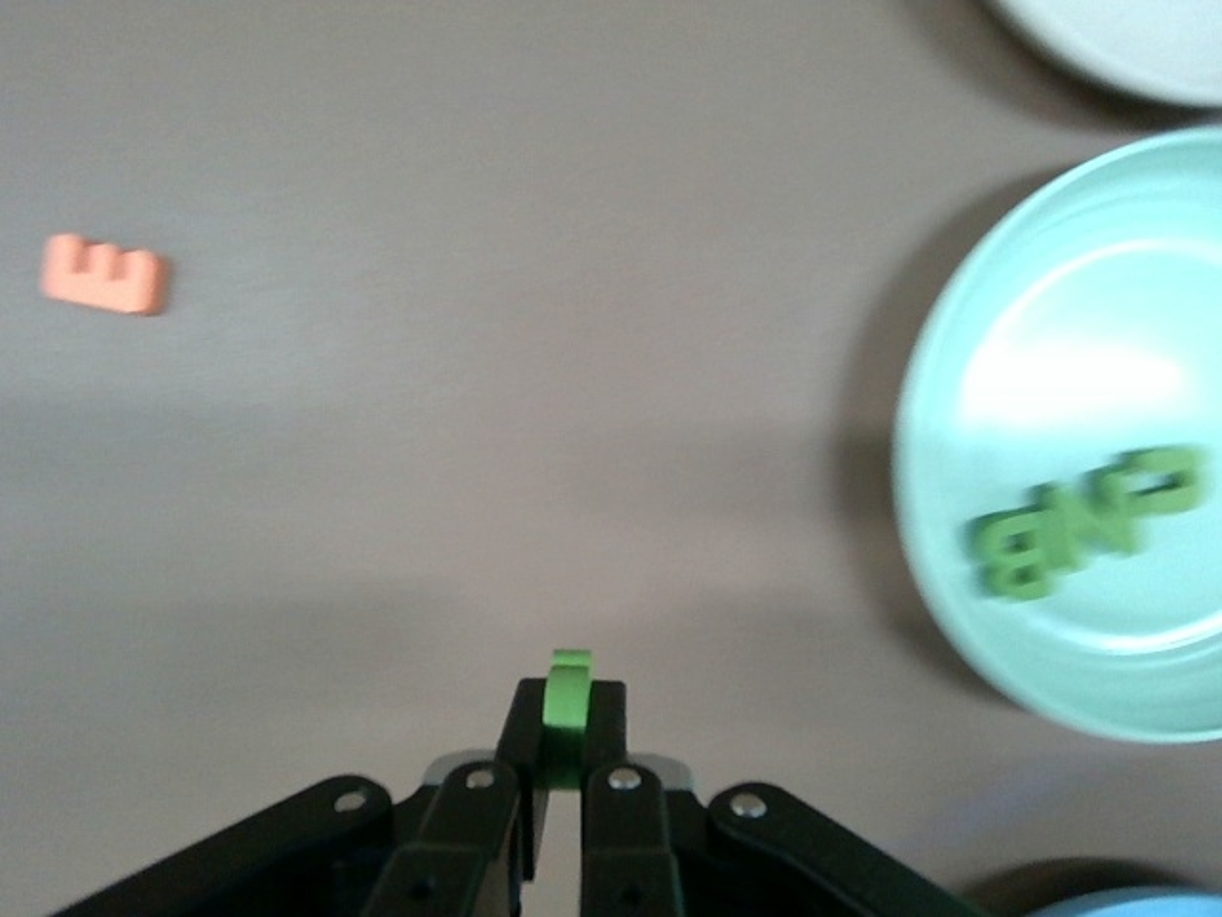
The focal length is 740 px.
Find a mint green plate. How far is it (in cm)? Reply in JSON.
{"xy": [1058, 428], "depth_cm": 25.7}
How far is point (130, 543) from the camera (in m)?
0.251
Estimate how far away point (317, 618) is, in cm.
25.6
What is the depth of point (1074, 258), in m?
0.248
